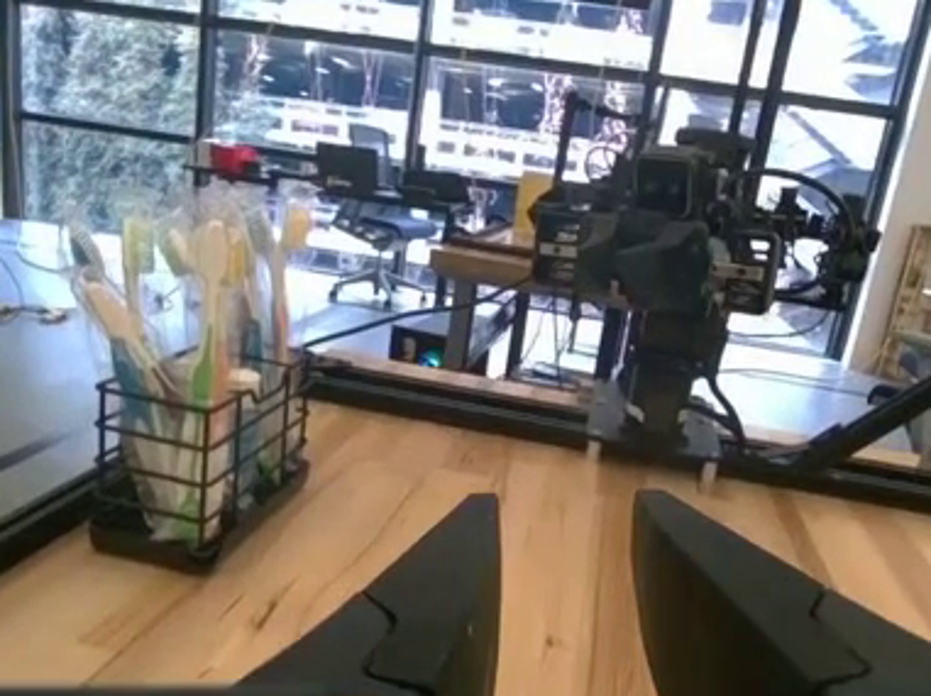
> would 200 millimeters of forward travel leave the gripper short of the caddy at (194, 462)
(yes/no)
yes
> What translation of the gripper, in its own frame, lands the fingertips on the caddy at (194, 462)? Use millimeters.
185 millimeters to the left / 139 millimeters down / 306 millimeters forward
